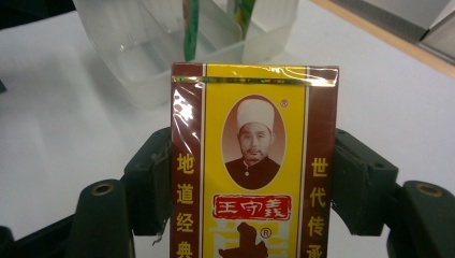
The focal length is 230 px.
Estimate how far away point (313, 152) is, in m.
0.079
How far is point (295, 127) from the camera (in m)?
0.079
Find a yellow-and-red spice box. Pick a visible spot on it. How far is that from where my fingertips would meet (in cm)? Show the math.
Where the fingertips would meet: at (245, 146), depth ≈ 11.2 cm
Yellow-and-red spice box: at (254, 110), depth ≈ 7.9 cm
Forward = object depth − fingertip depth = 7.9 − 11.2 = -3.3 cm
Right of the fingertips ≈ 0.1 cm
Down from the fingertips ≈ -1.5 cm
Total distance = √(forward² + right² + down²) = √((-3.3)² + 0.1² + (-1.5)²) = 3.6 cm
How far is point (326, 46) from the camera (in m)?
0.331
